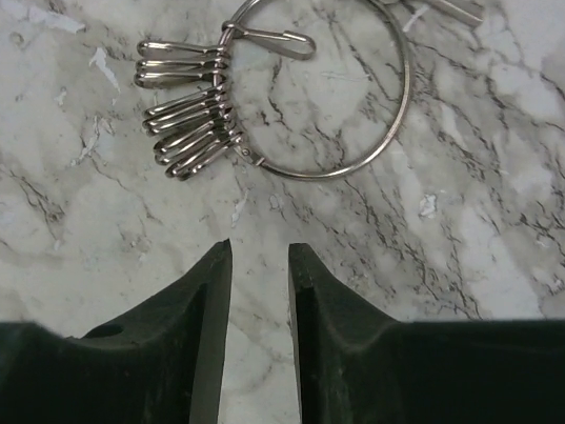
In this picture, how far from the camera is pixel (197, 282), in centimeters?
Roughly 10.3 centimeters
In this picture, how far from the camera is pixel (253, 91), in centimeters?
Roughly 17.7 centimeters
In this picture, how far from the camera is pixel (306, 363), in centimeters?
Roughly 8.5 centimeters
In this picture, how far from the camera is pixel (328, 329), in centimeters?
Roughly 7.1 centimeters
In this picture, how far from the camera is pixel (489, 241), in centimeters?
Roughly 19.0 centimeters
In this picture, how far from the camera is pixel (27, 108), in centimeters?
Roughly 18.6 centimeters
